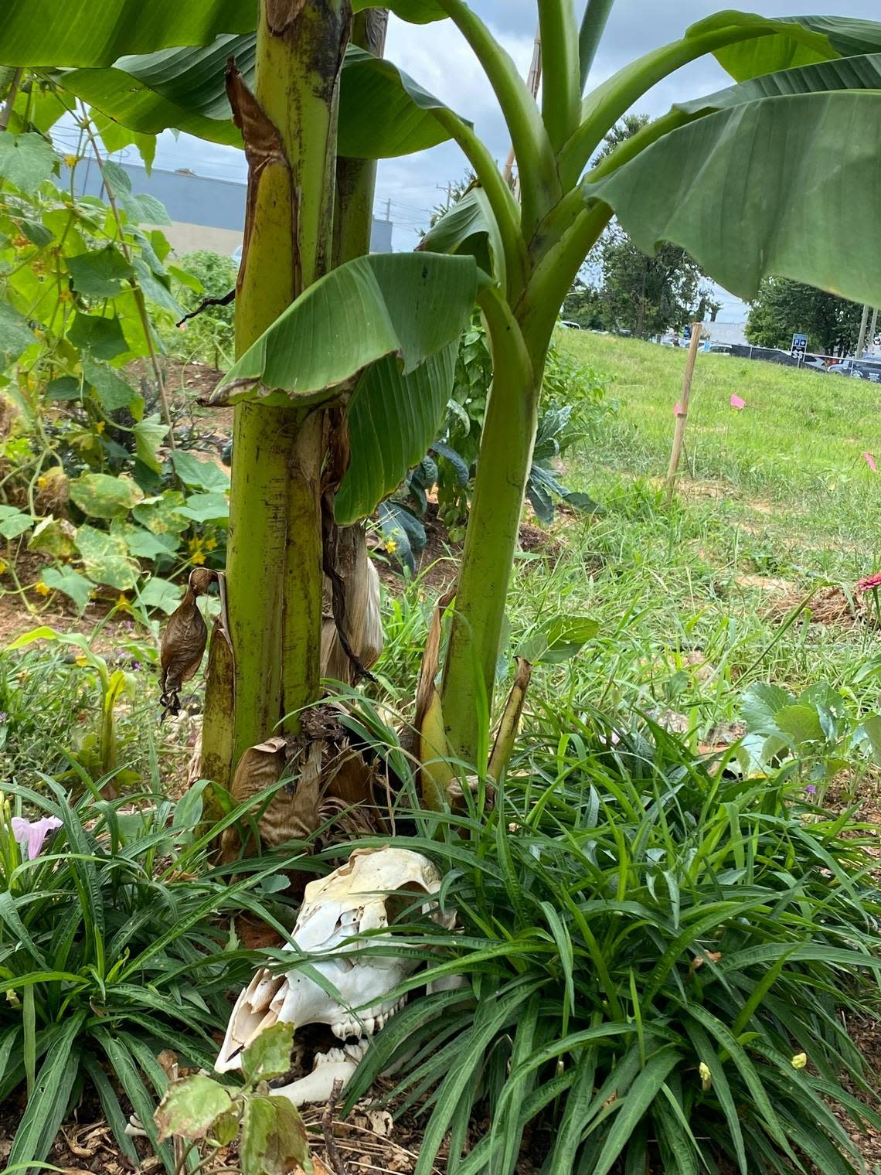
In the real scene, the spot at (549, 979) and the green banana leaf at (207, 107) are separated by 5.3 ft, point to point.
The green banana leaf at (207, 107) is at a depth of 7.5 ft.
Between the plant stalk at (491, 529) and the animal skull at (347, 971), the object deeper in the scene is the plant stalk.
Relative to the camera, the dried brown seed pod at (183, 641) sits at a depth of 6.8 ft.
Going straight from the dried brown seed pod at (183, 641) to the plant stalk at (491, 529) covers 1.8 ft.
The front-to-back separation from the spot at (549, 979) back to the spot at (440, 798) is 1.0 ft.
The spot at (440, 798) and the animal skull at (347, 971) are 1.3 ft apart.
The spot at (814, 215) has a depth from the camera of 5.7 ft.
